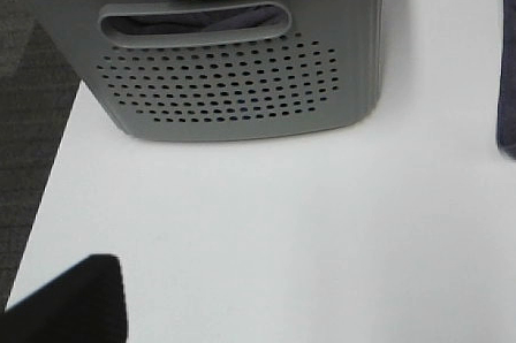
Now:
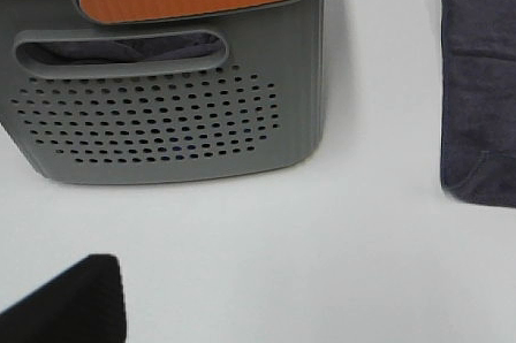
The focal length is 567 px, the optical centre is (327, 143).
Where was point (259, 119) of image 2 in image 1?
[320, 82]
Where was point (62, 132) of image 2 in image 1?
[142, 95]
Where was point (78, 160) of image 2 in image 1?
[156, 119]
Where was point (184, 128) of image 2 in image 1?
[251, 91]
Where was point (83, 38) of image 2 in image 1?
[160, 12]
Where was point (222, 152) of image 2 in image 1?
[285, 113]
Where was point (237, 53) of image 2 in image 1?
[300, 22]
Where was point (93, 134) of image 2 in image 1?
[169, 96]
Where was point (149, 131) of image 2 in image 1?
[218, 94]
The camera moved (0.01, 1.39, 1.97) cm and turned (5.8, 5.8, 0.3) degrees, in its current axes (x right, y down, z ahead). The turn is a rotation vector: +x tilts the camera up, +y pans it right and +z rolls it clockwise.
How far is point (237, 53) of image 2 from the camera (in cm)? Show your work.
Same point in image 1: (300, 22)
Lens distortion: small
Corrected for the turn = (300, 22) rotated by (-5.8, -5.8, -0.3) degrees = (242, 80)
Disparity in y = 80 - 53 = 27 px
Pixels from centre = 80 - 143 = -63 px
Depth = (focal length * move down - pixels from centre * move ahead) / disparity = (567 * 1.39 - (-63) * 1.97) / 27 = (788.13 - (-124.11)) / 27 = 912.24 / 27 = 33.8 cm
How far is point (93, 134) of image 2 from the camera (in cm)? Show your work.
Same point in image 1: (169, 96)
Lens distortion: small
Corrected for the turn = (169, 96) rotated by (-5.8, -5.8, -0.3) degrees = (106, 154)
Disparity in y = 154 - 134 = 20 px
Pixels from centre = 154 - 143 = 11 px
Depth = (focal length * move down - pixels from centre * move ahead) / disparity = (567 * 1.39 - 11 * 1.97) / 20 = (788.13 - 21.67) / 20 = 766.46 / 20 = 38.3 cm
